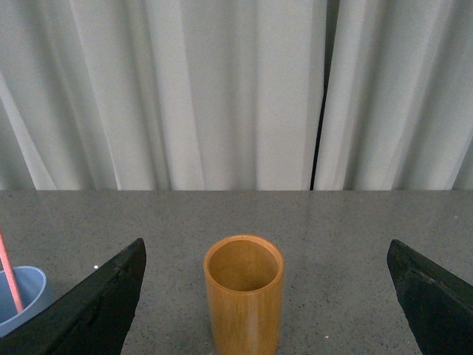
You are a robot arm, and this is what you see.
How far ahead of the fingertips is the holder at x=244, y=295, measured along the gripper's pointing direction (inches)? -> Still 4.5 in.
To line the tool tip up with the holder, do you move up or down in the image? -> Move down in the image.
